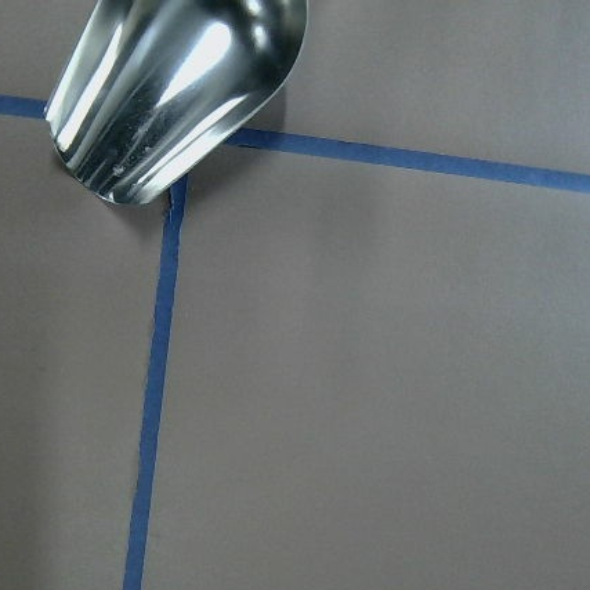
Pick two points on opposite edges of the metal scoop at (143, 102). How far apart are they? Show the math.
True size ≈ 11.1 cm
Edge pixels: (49, 102), (264, 102)
Apparent size = 264 - 49 = 215 px
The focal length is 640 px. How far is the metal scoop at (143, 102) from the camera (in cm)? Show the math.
Depth = focal length · true size / apparent size = 640 · 11.1 / 215 = 33.0 cm
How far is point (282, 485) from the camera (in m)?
0.364
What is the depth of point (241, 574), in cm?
36.5
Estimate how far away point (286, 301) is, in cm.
35.8
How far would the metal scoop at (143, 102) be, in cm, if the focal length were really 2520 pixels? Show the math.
Depth = focal length · true size / apparent size = 2520 · 11.1 / 215 = 130.1 cm
